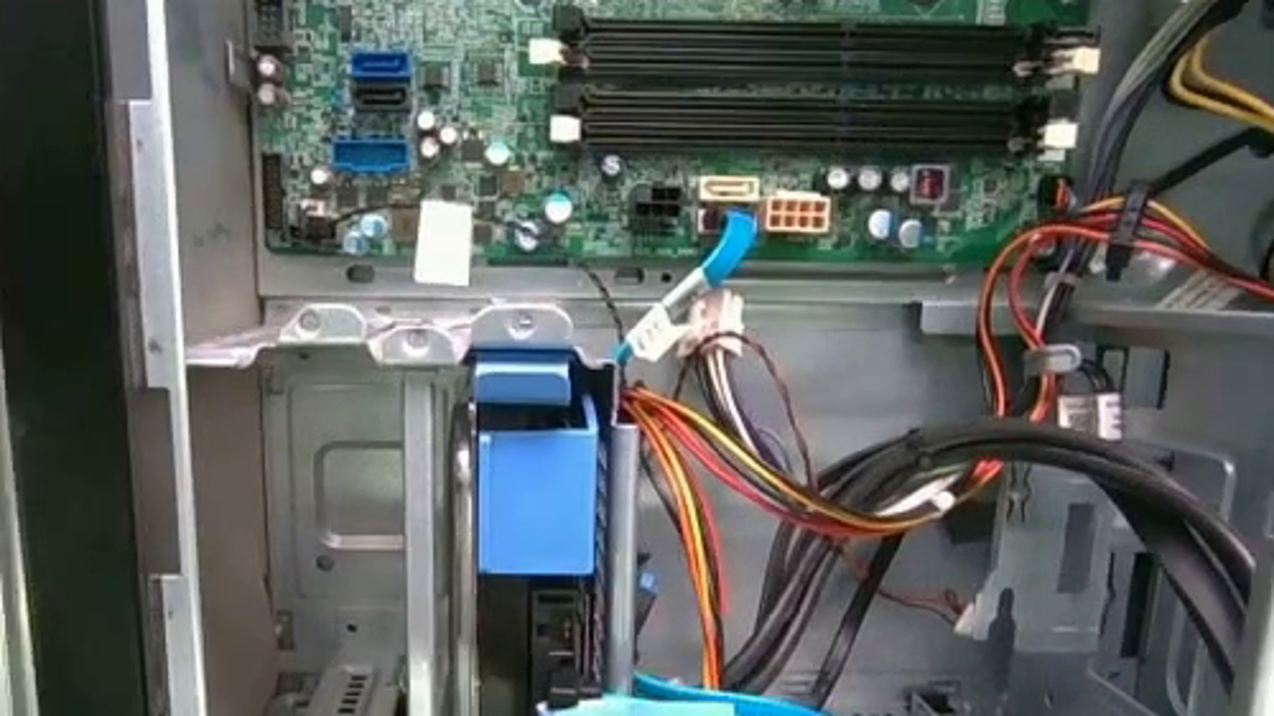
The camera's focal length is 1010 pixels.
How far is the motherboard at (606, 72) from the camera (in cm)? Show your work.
Real size ≈ 24.1 cm
Endpoints: (250, 72), (1084, 72)
Apparent size = 1084 - 250 = 834 px
Distance from the camera = focal length × real size / apparent size = 1010 × 24.1 / 834 = 29.2 cm
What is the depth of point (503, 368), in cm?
17.2
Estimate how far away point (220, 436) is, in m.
0.282
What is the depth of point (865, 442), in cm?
33.8
